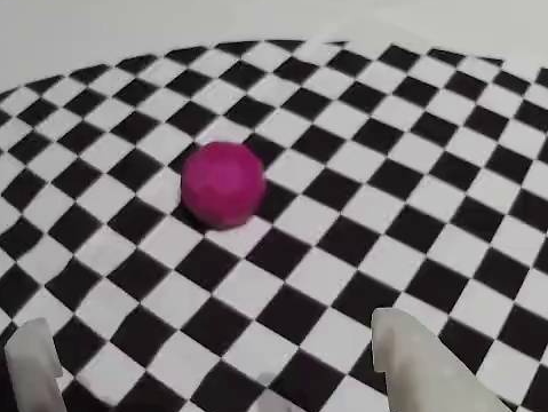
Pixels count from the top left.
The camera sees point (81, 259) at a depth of 9.9 in.
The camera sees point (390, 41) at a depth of 13.4 in.
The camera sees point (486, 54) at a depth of 13.1 in.
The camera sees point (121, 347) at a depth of 8.9 in.
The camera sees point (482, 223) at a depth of 10.0 in.
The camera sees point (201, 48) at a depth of 13.5 in.
